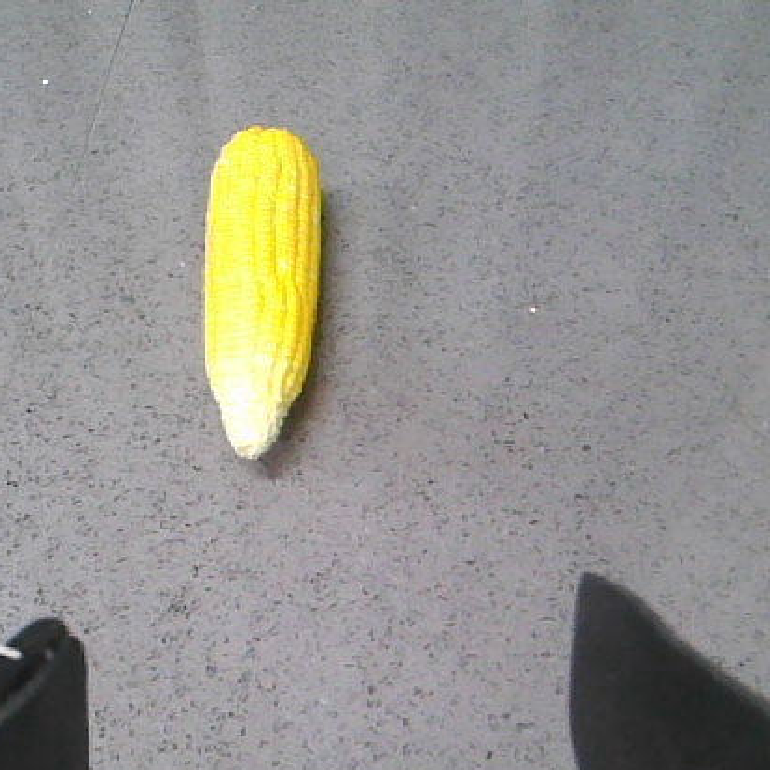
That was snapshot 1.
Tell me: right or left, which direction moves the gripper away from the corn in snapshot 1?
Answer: right
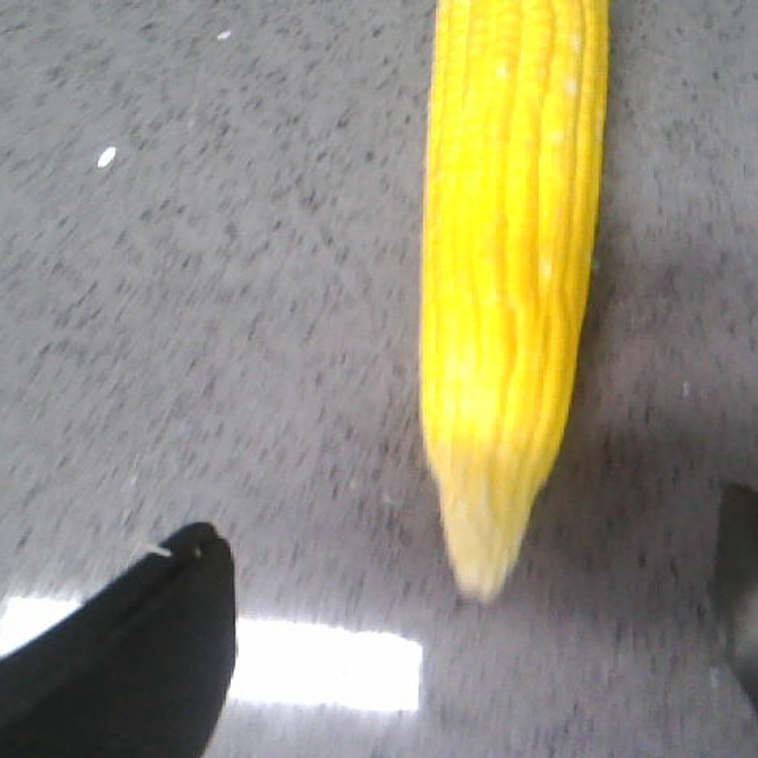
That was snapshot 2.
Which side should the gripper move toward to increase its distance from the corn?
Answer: left
